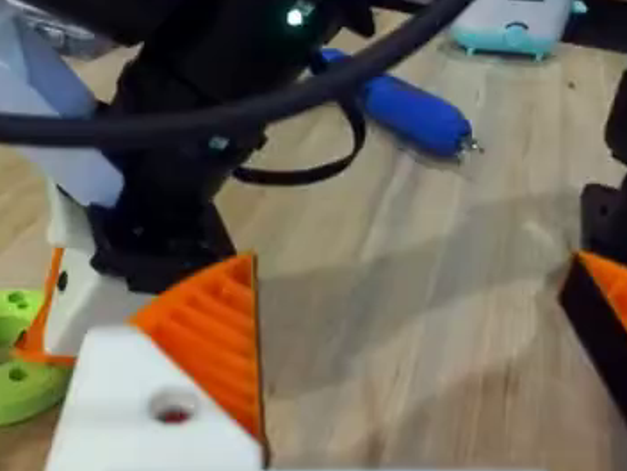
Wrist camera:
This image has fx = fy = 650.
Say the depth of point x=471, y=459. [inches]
13.4

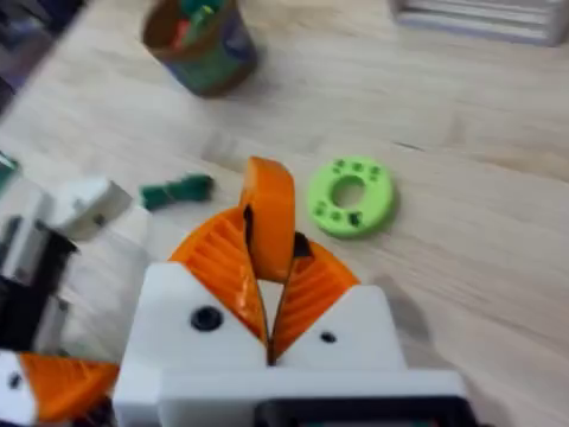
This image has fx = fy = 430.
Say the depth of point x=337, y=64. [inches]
21.5

